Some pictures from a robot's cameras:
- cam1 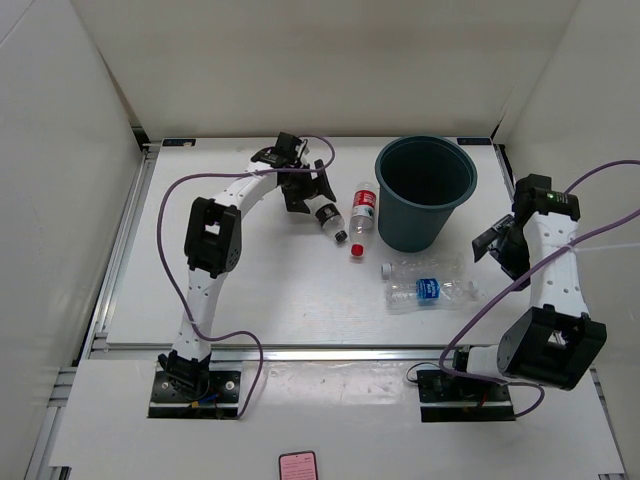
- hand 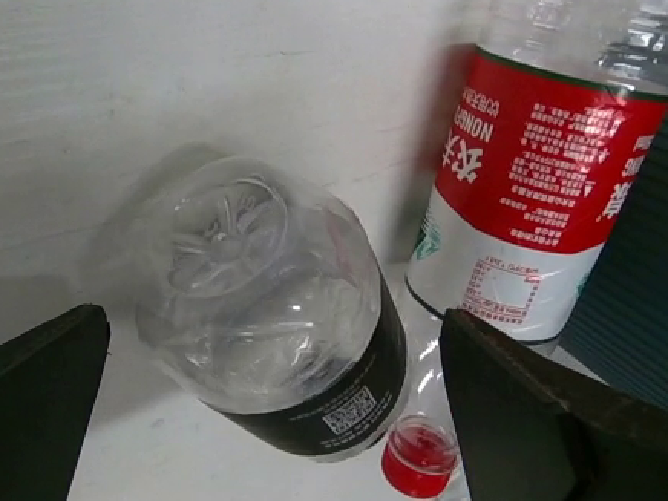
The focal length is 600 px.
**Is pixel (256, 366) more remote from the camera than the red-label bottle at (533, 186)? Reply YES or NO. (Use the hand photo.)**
NO.

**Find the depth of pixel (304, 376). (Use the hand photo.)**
147 mm.

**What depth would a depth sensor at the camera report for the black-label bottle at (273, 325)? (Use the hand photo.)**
143 mm.

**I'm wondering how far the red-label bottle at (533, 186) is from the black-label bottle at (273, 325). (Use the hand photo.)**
99 mm.

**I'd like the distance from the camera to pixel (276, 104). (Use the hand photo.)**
174 mm.

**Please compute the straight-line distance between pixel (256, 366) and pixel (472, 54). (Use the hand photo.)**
139 mm.

